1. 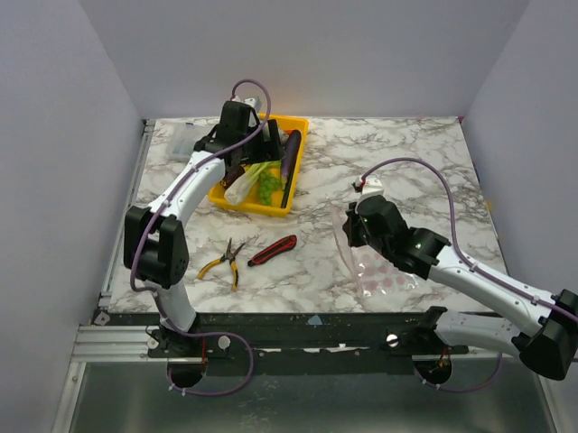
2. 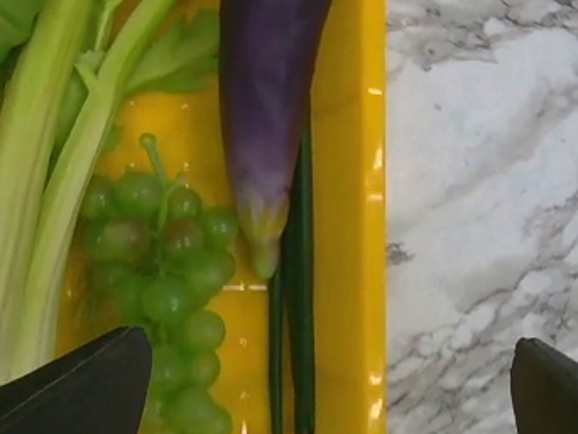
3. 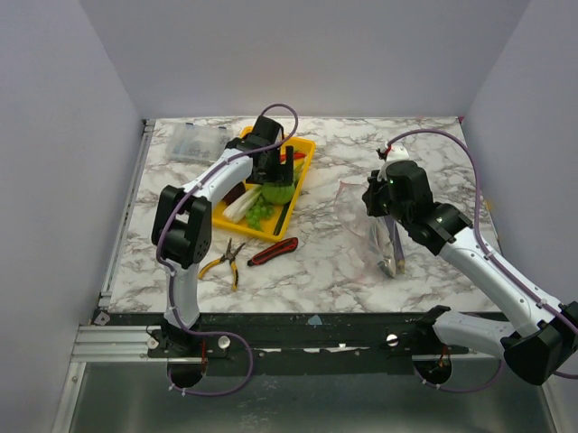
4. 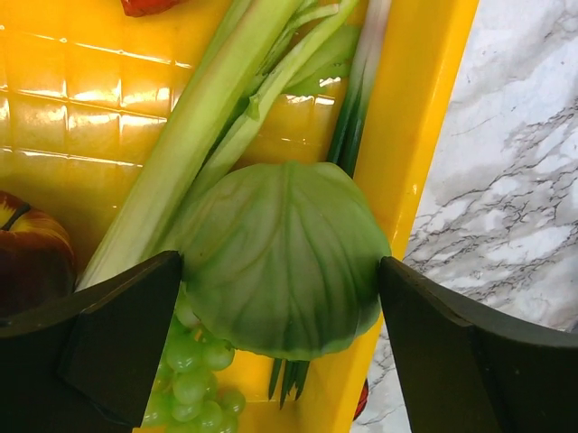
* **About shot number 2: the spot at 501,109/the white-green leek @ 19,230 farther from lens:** spot at 501,109
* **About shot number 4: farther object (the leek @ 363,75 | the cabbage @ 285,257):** leek
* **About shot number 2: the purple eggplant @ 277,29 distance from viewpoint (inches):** 10.7
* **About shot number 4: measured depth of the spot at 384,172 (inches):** 7.2
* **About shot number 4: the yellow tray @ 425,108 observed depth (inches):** 6.2
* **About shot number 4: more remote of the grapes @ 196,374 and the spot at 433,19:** grapes @ 196,374
